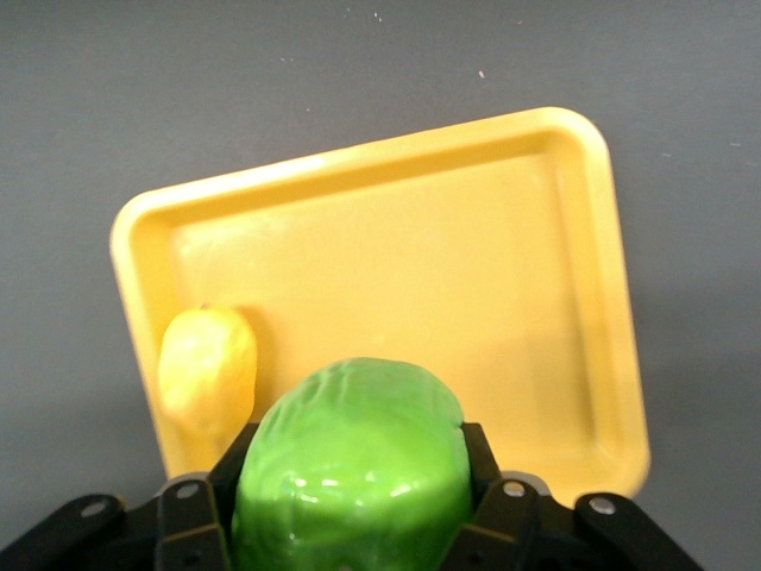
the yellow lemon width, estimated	59 mm
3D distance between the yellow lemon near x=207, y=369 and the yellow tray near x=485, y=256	196 mm
